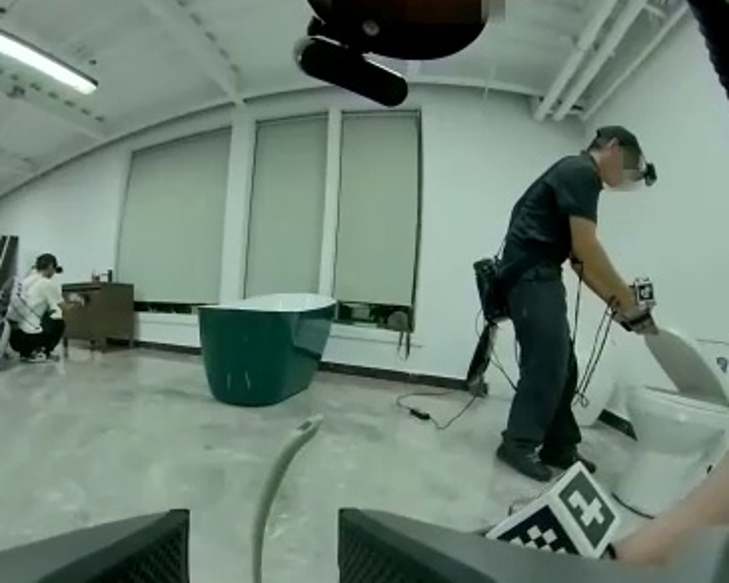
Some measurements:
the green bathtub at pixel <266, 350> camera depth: 53.0 in
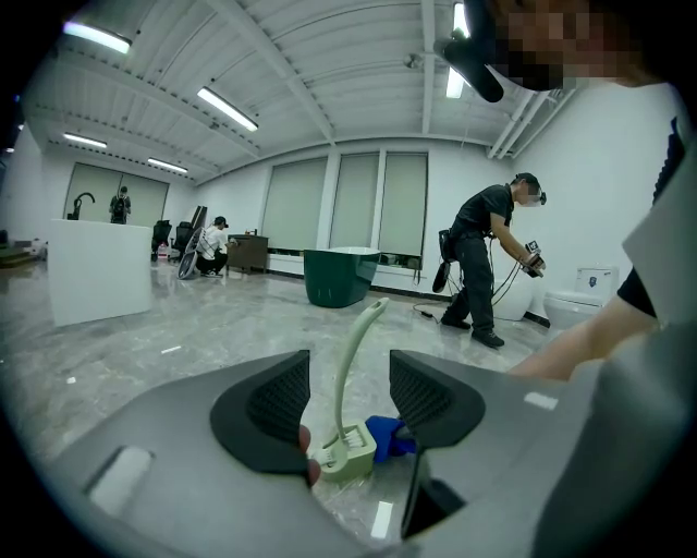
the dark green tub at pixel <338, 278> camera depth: 54.1 in
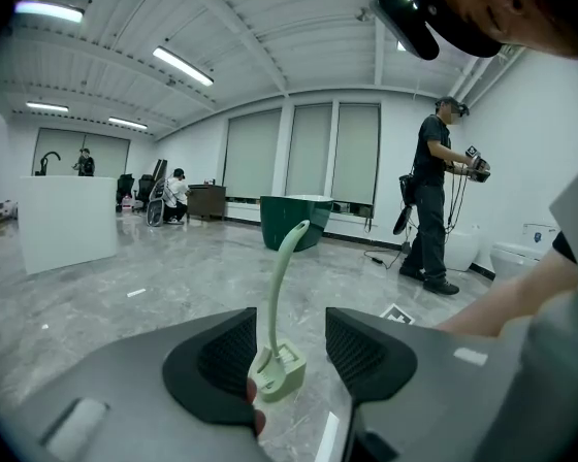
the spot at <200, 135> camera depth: 136.3 in
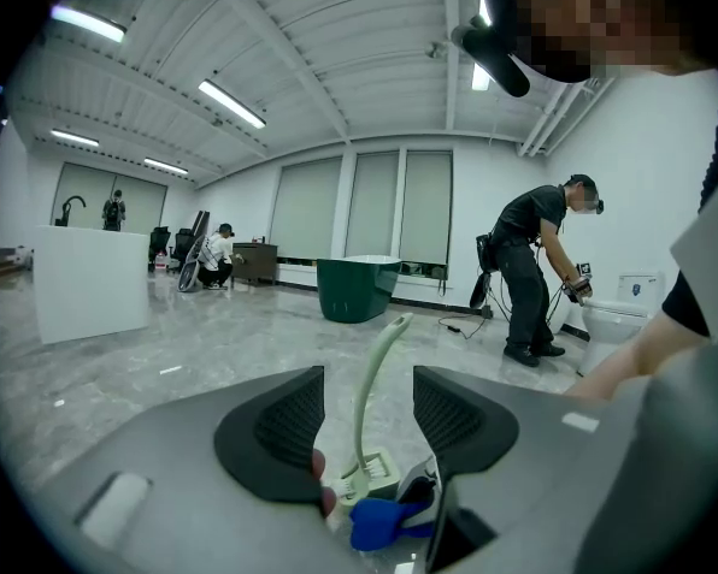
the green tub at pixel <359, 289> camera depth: 54.6 in
